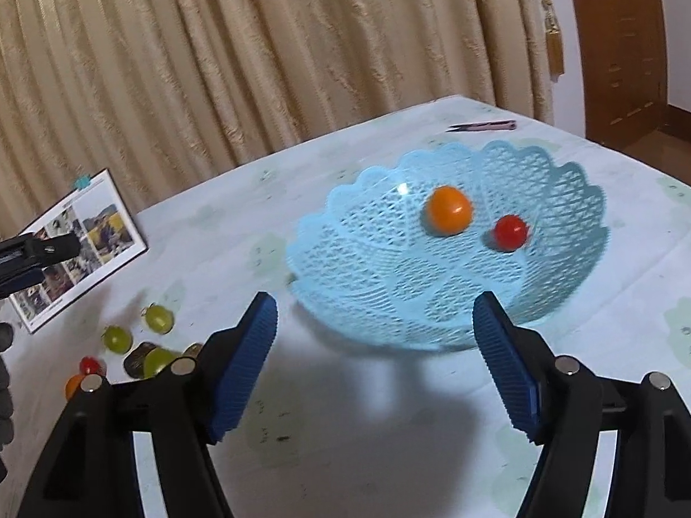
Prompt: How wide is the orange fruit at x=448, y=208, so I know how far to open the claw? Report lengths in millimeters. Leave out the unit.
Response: 38

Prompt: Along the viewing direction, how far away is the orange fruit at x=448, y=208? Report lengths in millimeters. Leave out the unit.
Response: 265

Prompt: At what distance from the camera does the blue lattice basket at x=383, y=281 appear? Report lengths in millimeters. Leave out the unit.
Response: 253

